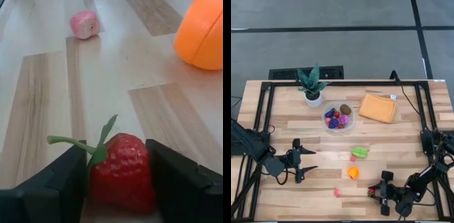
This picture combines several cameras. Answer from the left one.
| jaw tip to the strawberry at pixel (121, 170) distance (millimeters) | 27 |
